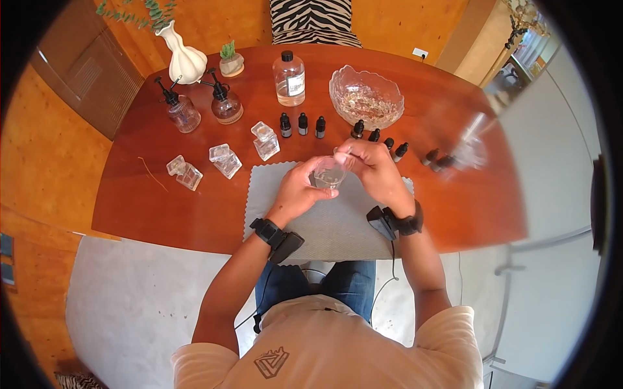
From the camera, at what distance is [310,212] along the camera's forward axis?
1.369 feet

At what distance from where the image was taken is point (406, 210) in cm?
27.5

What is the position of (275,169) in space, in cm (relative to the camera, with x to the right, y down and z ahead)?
(-5.8, -7.8, 44.4)

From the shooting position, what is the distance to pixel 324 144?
0.46 metres

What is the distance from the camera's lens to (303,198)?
35.4cm

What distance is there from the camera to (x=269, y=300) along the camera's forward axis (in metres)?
0.55

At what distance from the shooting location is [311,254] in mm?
396

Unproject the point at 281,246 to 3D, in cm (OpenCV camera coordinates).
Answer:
(-3.7, 7.9, 36.9)

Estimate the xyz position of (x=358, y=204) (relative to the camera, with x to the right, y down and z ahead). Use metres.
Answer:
(0.123, 0.000, 0.420)

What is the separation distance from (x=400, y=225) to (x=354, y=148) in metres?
0.14

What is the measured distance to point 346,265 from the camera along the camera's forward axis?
70.2 centimetres

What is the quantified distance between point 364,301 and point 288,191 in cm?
44.9

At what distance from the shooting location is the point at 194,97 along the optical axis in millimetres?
587

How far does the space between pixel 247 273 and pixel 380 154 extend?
295 millimetres

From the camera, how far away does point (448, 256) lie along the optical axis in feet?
3.56

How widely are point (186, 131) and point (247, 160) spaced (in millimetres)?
225

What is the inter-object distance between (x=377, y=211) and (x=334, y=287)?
40.6 cm
